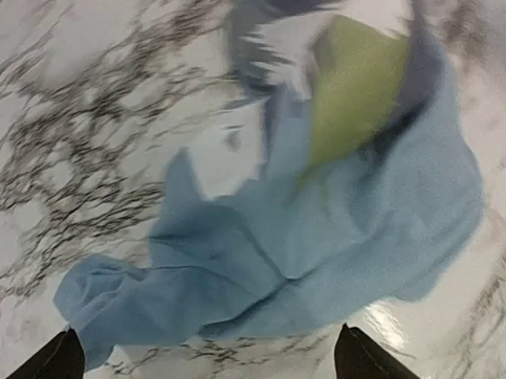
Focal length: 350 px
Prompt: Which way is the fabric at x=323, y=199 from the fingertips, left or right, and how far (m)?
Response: Right: 0.059 meters.

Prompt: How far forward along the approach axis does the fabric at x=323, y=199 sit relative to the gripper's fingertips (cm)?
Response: 9.0 centimeters.

